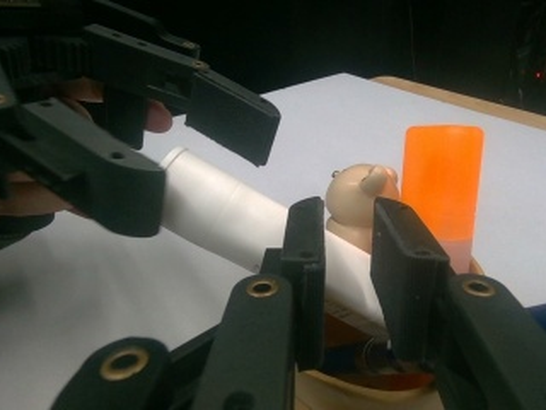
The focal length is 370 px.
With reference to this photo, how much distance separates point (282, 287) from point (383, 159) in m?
0.309

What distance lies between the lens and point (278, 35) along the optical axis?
1.159 meters

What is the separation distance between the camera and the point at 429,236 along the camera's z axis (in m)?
0.078

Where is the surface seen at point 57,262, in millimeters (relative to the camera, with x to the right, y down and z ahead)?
(-143, 38, 261)

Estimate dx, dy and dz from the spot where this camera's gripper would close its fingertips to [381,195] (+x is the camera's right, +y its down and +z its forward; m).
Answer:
(0.017, -0.012, 0.012)

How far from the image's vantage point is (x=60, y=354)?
200 millimetres

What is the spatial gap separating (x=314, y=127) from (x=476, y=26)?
1.215 meters

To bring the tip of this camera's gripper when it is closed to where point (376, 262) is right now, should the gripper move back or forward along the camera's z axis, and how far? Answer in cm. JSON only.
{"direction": "back", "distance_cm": 2.1}

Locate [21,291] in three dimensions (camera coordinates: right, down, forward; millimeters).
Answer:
(-154, 53, 241)

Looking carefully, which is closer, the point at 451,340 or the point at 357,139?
the point at 451,340

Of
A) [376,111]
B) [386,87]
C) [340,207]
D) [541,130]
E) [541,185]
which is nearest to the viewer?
[340,207]

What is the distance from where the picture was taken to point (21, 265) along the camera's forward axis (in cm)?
26.1

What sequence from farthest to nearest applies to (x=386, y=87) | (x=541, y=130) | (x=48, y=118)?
(x=386, y=87) → (x=541, y=130) → (x=48, y=118)

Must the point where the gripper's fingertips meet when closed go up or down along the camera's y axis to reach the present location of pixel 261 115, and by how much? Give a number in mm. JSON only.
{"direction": "up", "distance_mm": 45}

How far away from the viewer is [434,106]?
17.94 inches

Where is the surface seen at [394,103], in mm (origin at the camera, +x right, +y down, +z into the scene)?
(162, -134, 476)

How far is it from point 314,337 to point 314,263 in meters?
0.014

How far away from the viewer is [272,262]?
80 mm

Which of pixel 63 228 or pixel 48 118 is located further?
pixel 63 228

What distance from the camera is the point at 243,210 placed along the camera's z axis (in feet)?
0.342

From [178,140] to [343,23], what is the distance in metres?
1.080

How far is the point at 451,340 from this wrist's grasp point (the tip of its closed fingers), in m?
0.050

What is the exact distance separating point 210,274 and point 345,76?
459 millimetres

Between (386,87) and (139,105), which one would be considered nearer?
(139,105)

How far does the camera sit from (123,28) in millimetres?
173

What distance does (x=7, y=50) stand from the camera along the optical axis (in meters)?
0.133

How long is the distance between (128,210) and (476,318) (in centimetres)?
8.5
